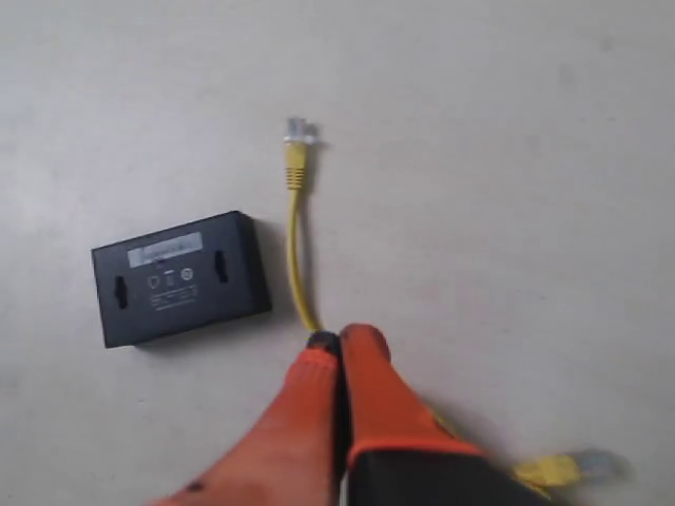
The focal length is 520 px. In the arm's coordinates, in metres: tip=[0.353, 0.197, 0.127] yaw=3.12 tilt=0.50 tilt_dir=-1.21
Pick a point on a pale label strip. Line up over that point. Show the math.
Pale label strip: pixel (165, 248)
Spot straight below the gripper: (390, 330)
Gap right in the picture: about -0.114 m
Gap up in the picture: about 0.040 m
Picture right, in the arm's axes = (cos(yaw), sin(yaw)) = (cos(3.12), sin(3.12)) = (-1.000, 0.022)
Picture up, in the arm's axes = (-sin(yaw), cos(yaw)) = (-0.022, -1.000)
Move = gap right * picture right + gap up * picture up = -0.114 * (-1.000, 0.022) + 0.040 * (-0.022, -1.000) = (0.113, -0.043) m
Target = tip + move = (0.353, 0.197) + (0.113, -0.043) = (0.466, 0.154) m
Distance to move = sqrt(0.113^2 + (-0.043)^2) = 0.121 m
Lined up already (within 0.02 m)? 0.121 >= 0.02, so no
